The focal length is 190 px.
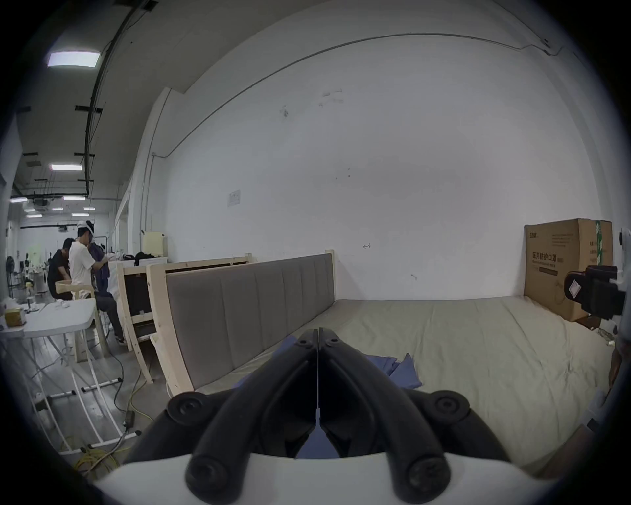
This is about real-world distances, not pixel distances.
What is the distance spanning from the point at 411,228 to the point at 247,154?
1808 mm

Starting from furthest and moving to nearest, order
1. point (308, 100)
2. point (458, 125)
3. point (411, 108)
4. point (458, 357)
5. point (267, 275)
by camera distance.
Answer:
point (308, 100) → point (411, 108) → point (458, 125) → point (267, 275) → point (458, 357)

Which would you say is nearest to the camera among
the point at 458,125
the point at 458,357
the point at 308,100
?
the point at 458,357

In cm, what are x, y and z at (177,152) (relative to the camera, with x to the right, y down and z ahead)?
(-285.5, -208.3, 278.9)

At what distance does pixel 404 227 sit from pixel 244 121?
2190 mm

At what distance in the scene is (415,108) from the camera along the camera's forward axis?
1040 mm

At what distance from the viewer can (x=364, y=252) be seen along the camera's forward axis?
4.342 ft

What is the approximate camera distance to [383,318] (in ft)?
3.037

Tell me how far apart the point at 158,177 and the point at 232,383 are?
15.671 feet

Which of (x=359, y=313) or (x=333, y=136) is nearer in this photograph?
(x=359, y=313)

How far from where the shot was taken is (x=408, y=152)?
1121 mm

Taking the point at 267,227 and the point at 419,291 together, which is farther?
the point at 267,227

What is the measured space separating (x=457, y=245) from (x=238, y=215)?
2.006 m

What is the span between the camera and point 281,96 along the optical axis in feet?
5.217

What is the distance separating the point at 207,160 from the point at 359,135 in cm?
214.6

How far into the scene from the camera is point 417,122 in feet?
3.456

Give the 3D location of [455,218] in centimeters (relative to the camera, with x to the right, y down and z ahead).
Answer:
(93.7, -23.5, 102.1)

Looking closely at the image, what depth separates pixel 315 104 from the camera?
1425 mm

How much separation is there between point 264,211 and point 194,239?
4.661 ft

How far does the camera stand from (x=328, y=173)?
1414 mm

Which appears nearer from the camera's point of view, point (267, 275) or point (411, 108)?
point (267, 275)

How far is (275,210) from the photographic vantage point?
1.649 metres

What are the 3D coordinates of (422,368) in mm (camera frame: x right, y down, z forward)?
(335, 363, 453)
